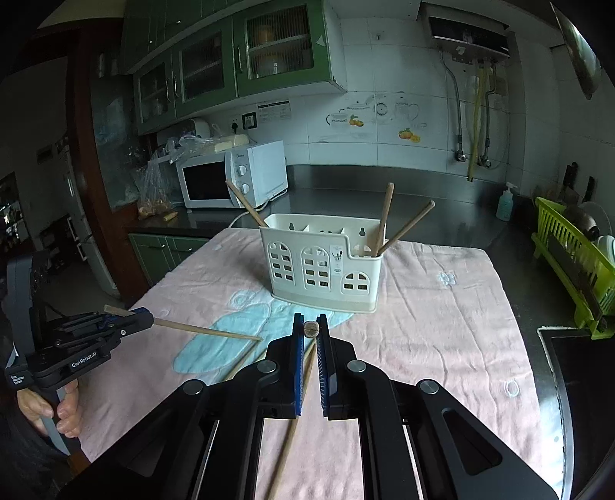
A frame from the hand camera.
1. Which of the two, the spot at pixel (143, 164) or the spot at pixel (379, 131), is further from the camera?
The spot at pixel (143, 164)
2. From where this photo was taken, how far away is the spot at pixel (328, 182)?
About 110.3 cm
3. I need to know which is nearer the camera, the spot at pixel (300, 185) or the spot at pixel (190, 106).
The spot at pixel (190, 106)
4. What distance is the spot at pixel (451, 257) from the camera at?
About 50.0 cm
5. Find the distance between the spot at pixel (328, 182) and the spot at pixel (496, 174).
About 84.3 cm
6. Camera-to-spot at pixel (496, 174) range?
About 78.1 cm
7. I'd like to know the distance between the spot at pixel (379, 131) and the spot at pixel (190, 106).
About 85.5 cm
